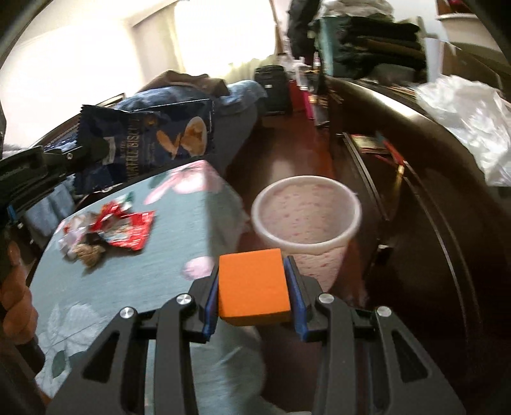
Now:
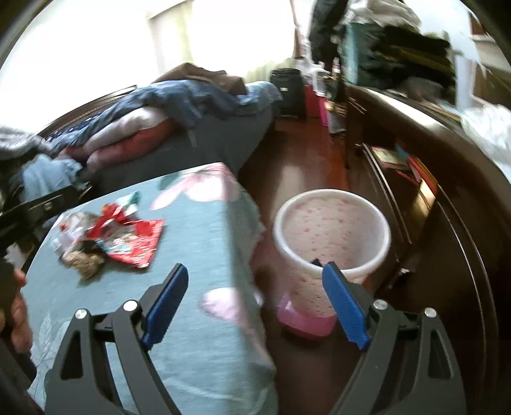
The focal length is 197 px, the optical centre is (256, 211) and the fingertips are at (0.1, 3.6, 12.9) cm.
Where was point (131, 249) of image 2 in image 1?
[128, 237]
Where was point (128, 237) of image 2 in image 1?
[125, 228]
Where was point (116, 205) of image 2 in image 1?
[113, 203]
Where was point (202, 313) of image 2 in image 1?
[184, 278]
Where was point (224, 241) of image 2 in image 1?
[203, 222]
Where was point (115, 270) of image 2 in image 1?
[114, 256]
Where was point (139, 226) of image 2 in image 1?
[134, 218]
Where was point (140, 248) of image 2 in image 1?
[135, 235]
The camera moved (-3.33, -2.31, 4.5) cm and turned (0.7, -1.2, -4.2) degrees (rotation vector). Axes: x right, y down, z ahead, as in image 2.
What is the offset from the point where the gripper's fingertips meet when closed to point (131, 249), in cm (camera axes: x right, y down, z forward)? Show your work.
In image 1: (128, 237)
Lens distortion: too large to triangulate
Estimated depth ≈ 22.6 cm
Right of the camera ≈ -17.0 cm
Down from the camera ≈ 5.2 cm
From the fingertips = (right, down, depth) - fingertips = (-17.0, 5.2, 22.6) - (0.1, 3.6, 12.9) = (-17.1, 1.6, 9.7) cm
Between the fingers? no
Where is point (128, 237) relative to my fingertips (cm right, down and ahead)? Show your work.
In image 1: (125, 228)
Lens distortion: too large to triangulate
Estimated depth ≈ 24.4 cm
Right of the camera ≈ -18.9 cm
Down from the camera ≈ 3.7 cm
From the fingertips = (right, down, depth) - fingertips = (-18.9, 3.7, 24.4) - (0.1, 3.6, 12.9) = (-19.0, 0.1, 11.5) cm
Between the fingers? no
